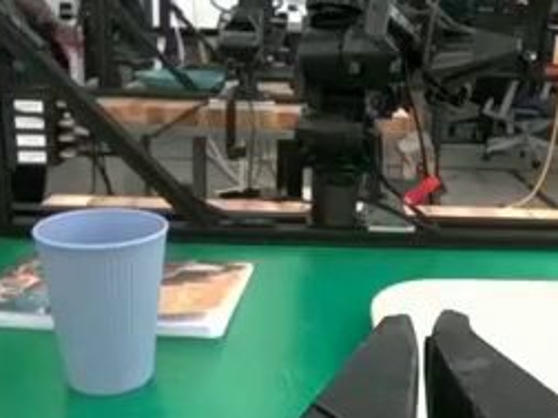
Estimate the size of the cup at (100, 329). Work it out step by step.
Real span: about 12.3 cm
Endpoints: (100, 209), (100, 394)
Span in pixels = 394 - 209 = 185 px
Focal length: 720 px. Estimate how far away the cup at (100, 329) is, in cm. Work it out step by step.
Distance from the camera = focal length * real span / span in pixels = 720 * 12.3 / 185 = 47.9 cm
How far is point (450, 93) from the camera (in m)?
0.676
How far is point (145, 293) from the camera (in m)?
0.462
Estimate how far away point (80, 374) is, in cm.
46.7
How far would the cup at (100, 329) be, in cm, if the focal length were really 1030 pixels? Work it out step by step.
Distance from the camera = focal length * real span / span in pixels = 1030 * 12.3 / 185 = 68.5 cm
